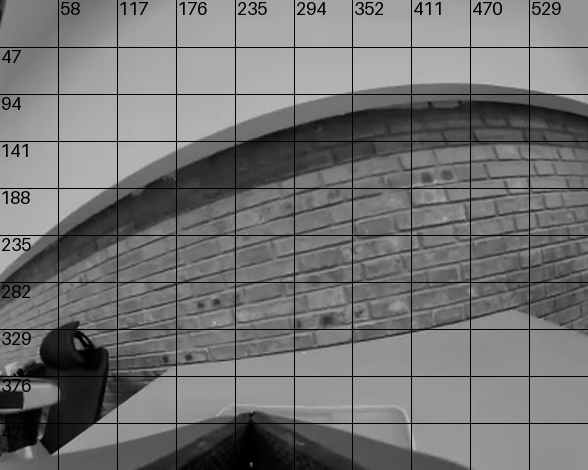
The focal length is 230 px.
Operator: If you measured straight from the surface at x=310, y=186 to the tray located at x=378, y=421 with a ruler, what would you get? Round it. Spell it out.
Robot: sixty-three centimetres
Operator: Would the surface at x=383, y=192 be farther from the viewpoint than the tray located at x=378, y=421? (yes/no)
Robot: yes
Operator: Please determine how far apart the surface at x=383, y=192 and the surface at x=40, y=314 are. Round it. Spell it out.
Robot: one hundred seventy-seven centimetres
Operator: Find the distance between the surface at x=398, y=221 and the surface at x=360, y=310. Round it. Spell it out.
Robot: twenty-nine centimetres
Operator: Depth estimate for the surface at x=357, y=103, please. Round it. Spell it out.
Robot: sixty-six centimetres
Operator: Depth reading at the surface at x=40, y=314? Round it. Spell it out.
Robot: seventy-nine centimetres
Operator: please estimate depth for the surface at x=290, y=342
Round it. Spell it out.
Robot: sixty-seven centimetres
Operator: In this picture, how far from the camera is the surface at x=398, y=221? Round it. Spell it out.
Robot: seventy centimetres
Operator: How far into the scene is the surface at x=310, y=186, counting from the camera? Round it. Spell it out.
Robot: seventy-three centimetres
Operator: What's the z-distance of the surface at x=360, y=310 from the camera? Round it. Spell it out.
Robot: sixty-seven centimetres
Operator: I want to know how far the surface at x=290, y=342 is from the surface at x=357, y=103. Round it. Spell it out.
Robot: seventy-four centimetres
